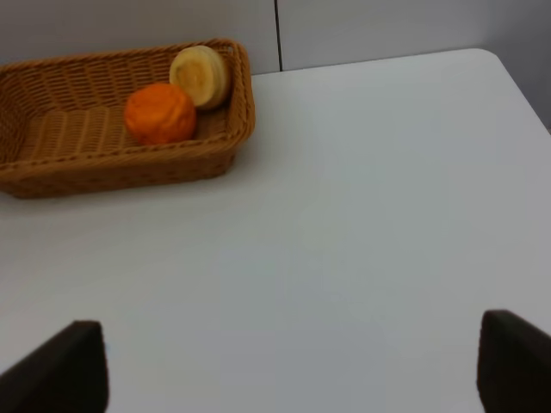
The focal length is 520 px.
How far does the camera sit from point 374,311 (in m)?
0.421

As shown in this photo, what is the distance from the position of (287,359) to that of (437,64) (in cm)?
45.3

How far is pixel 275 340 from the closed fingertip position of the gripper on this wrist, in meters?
0.299

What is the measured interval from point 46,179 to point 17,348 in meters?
0.163

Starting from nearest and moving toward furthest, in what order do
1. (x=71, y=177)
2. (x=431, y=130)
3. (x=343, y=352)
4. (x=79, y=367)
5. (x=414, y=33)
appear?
1. (x=79, y=367)
2. (x=343, y=352)
3. (x=71, y=177)
4. (x=431, y=130)
5. (x=414, y=33)

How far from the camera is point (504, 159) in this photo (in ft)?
1.758

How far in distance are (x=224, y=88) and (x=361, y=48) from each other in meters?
0.202

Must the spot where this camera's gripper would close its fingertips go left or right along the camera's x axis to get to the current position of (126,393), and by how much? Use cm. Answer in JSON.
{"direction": "left", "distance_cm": 11.4}

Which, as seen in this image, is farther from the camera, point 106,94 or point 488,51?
point 488,51

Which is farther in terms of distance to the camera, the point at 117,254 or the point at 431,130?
the point at 431,130

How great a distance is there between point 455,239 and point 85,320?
12.88 inches

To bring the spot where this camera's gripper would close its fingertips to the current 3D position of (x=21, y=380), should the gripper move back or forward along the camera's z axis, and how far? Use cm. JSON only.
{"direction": "back", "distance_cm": 2.9}

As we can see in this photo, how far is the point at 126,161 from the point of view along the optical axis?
0.479m

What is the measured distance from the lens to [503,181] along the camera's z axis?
513mm

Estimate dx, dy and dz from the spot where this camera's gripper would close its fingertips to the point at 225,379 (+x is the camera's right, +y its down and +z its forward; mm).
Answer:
(-40, 96, 270)

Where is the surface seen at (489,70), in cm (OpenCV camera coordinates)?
(26.8, -17.4, 65.2)

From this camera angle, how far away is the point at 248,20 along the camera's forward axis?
62.2cm

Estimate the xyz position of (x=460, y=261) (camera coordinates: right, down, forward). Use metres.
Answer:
(0.160, 0.045, 0.449)

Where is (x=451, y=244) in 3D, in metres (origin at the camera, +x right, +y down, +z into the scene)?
(0.158, 0.031, 0.463)

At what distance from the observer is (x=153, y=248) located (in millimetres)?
488

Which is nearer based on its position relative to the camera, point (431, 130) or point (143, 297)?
point (143, 297)

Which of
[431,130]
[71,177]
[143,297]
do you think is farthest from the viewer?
[431,130]

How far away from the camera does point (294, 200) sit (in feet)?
1.699

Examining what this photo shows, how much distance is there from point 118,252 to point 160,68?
0.793ft

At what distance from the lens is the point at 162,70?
2.015ft

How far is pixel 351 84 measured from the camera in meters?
0.653

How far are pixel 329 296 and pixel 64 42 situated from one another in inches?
17.31
